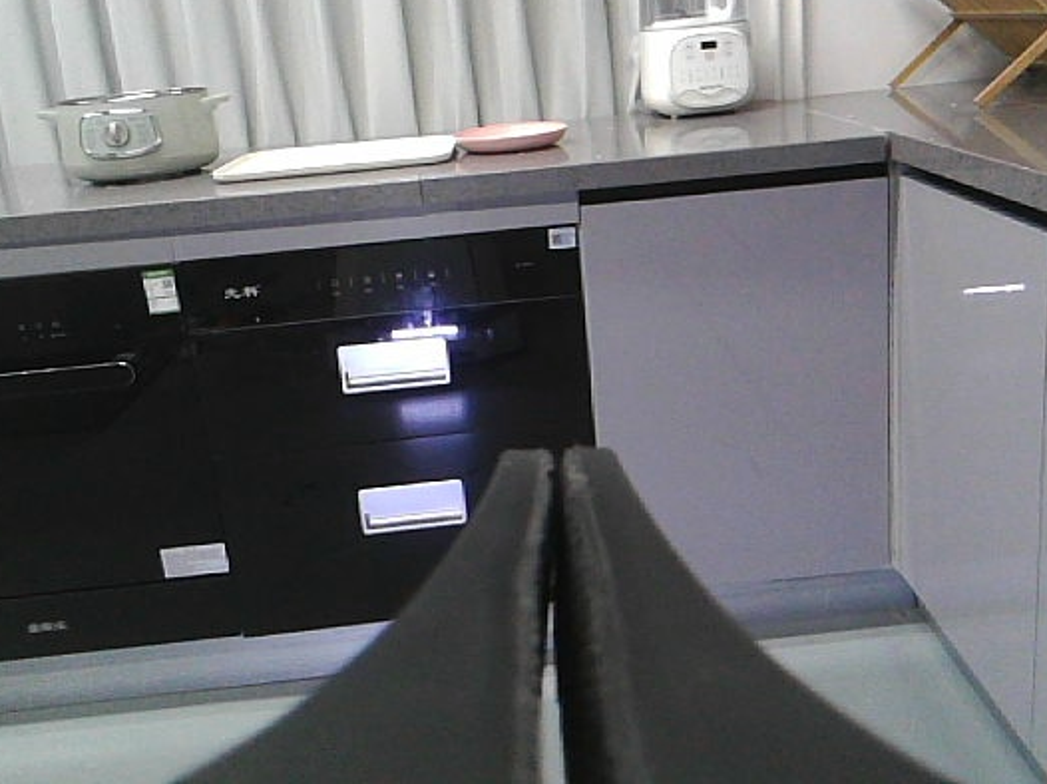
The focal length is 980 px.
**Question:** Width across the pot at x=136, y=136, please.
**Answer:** The true width of the pot at x=136, y=136 is 13 cm.

